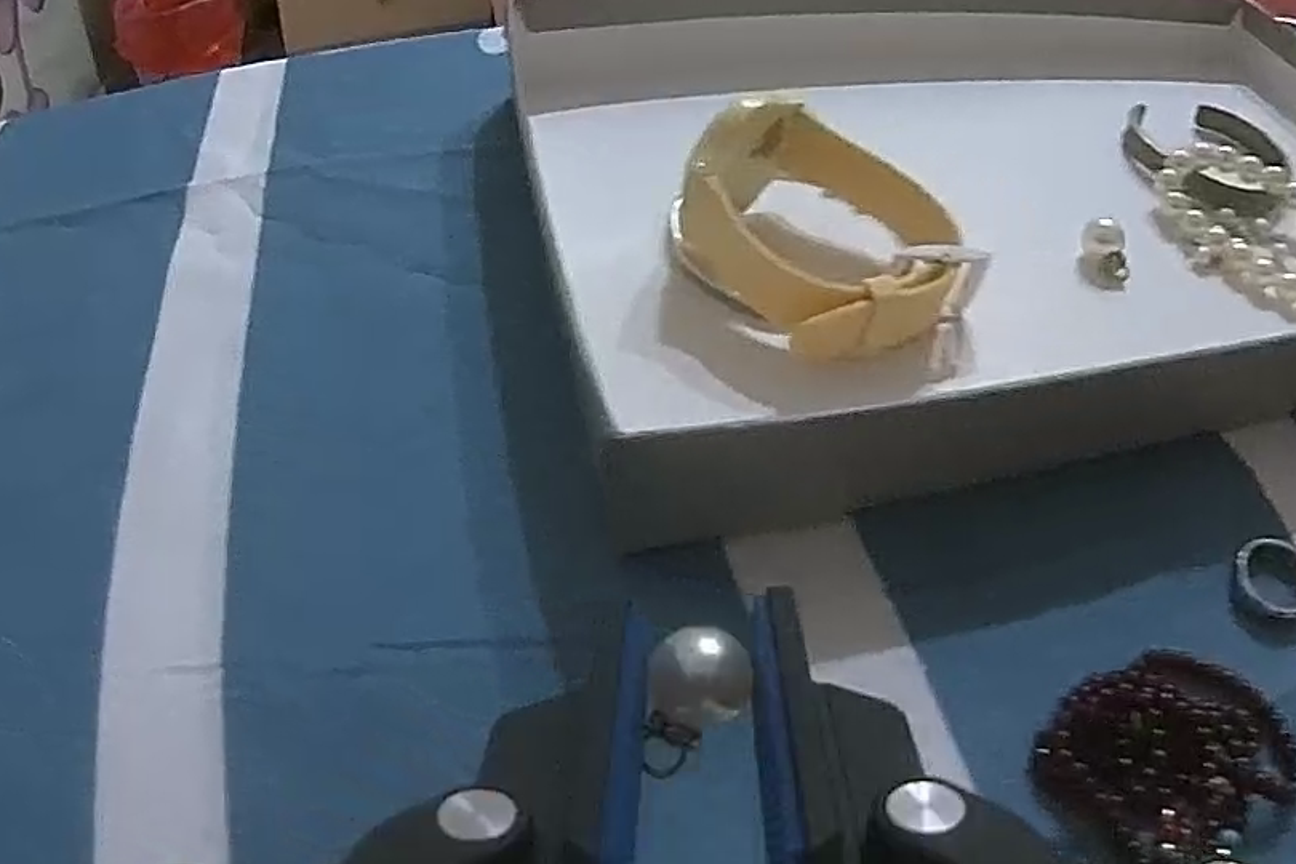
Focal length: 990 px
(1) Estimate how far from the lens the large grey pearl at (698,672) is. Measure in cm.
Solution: 11.1 centimetres
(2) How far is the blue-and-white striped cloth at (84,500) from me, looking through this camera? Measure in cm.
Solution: 19.5 centimetres
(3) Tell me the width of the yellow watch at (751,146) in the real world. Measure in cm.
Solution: 7.4 centimetres
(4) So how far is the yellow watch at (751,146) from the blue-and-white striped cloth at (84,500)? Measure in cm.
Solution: 18.7 centimetres
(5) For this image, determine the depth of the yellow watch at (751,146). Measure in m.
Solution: 0.248 metres
